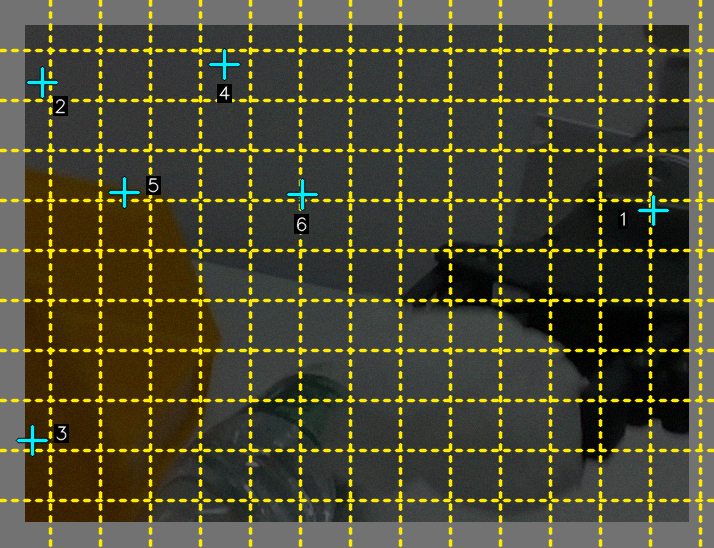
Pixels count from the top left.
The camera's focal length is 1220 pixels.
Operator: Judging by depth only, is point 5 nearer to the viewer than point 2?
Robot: Yes
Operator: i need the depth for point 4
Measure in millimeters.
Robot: The distance between the lens and point 4 is 875 mm.
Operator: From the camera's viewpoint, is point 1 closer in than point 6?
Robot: Yes
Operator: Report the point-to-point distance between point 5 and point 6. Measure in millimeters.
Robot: The 3D distance between point 5 and point 6 comes to 375 mm.
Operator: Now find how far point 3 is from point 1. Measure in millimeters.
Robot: Point 3 lies at a distance from point 1 of about 255 mm.
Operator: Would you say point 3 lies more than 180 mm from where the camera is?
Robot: Yes
